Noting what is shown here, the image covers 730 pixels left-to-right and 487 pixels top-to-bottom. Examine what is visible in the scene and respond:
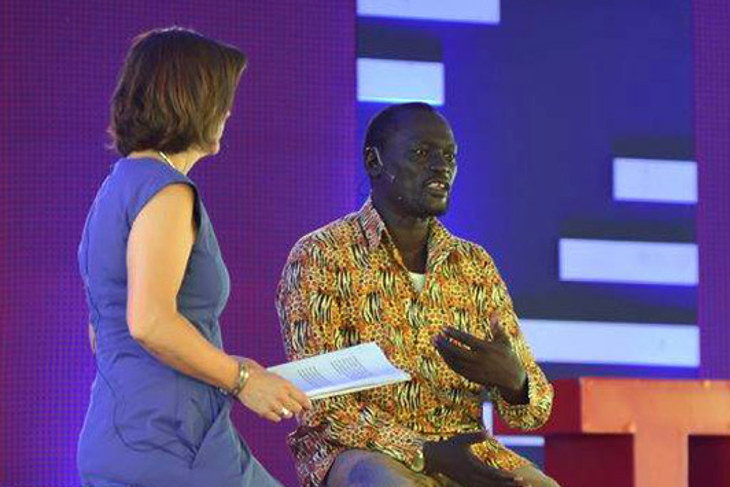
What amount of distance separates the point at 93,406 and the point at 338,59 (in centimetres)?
607

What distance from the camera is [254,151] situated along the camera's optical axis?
40.9ft

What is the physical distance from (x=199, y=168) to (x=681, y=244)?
1.59 metres

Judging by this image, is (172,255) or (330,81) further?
(330,81)

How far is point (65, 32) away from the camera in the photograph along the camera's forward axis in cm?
1228

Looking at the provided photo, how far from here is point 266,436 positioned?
486 inches

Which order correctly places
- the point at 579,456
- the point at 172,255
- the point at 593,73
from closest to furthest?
1. the point at 172,255
2. the point at 579,456
3. the point at 593,73

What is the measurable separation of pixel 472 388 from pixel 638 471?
122 inches

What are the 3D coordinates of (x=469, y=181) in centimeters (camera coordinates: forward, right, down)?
(1281, 31, -18)

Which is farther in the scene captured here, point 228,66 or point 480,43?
point 480,43

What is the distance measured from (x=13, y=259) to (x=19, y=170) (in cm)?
26

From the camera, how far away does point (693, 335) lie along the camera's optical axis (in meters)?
13.0

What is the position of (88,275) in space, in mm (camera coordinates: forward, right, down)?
(6665, -426, 49)

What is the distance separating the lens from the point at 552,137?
42.5 ft

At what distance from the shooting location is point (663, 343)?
12944 millimetres

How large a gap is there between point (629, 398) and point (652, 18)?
2687 mm

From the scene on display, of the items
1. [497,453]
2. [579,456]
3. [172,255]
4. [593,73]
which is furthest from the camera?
[593,73]

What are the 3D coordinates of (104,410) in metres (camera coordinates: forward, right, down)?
(6.56, -0.40, 0.25)

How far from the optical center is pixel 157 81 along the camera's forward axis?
6.61 metres

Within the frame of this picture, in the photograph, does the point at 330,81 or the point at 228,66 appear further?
the point at 330,81

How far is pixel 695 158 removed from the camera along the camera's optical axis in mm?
13184

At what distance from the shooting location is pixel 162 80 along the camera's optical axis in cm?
661

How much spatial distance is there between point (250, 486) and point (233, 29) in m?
6.17
